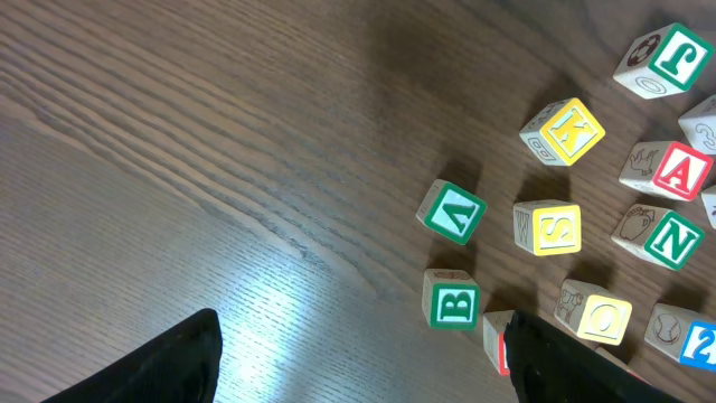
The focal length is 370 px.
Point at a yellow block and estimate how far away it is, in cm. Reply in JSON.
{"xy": [573, 130], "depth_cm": 21.7}
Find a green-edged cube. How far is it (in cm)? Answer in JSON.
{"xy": [451, 211], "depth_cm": 22.3}
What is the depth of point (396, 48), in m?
0.240
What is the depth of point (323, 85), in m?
0.243
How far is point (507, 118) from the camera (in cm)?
24.6
